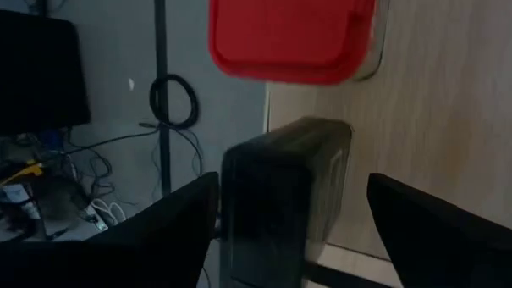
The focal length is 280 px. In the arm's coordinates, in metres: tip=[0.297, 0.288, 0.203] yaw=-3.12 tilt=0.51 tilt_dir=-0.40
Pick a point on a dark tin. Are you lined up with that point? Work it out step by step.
Dark tin: pixel (283, 198)
Going straight down, the gripper lands at: (297, 185)
Gap right in the picture ≈ 0.007 m (measured parallel to the ground, though from here the point appears left of the landing spot)
Gap up in the picture ≈ 0.006 m (measured parallel to the ground, though from here the point appears below the landing spot)
Picture right, in the arm's axes = (cos(yaw), sin(yaw)) = (cos(-3.12), sin(-3.12)) = (-1.000, -0.022)
Picture up, in the arm's axes = (-sin(yaw), cos(yaw)) = (0.022, -1.000)
Move = gap right · picture right + gap up · picture up = 0.007 · (-1.000, -0.022) + 0.006 · (0.022, -1.000) = (-0.007, -0.006) m
Goal = tip + move = (0.297, 0.288) + (-0.007, -0.006) = (0.290, 0.282) m
Length of the move = √((-0.007)² + (-0.006)²) = 0.009 m
Lined up (within 0.02 m)? 0.009 < 0.02, so yes
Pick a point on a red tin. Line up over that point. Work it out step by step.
Red tin: pixel (291, 25)
Going straight down, the gripper lands at: (297, 185)
Gap right in the picture ≈ 0.012 m (measured parallel to the ground, though from here the point appears left of the landing spot)
Gap up in the picture ≈ 0.052 m
Picture right, in the arm's axes = (cos(yaw), sin(yaw)) = (cos(-3.12), sin(-3.12)) = (-1.000, -0.022)
Picture up, in the arm's axes = (-sin(yaw), cos(yaw)) = (0.022, -1.000)
Move = gap right · picture right + gap up · picture up = 0.012 · (-1.000, -0.022) + 0.052 · (0.022, -1.000) = (-0.011, -0.052) m
Goal = tip + move = (0.297, 0.288) + (-0.011, -0.052) = (0.286, 0.236) m
Length of the move = √((-0.011)² + (-0.052)²) = 0.053 m
Lined up to begin with (within 0.02 m)? 0.053 ≥ 0.02, so no
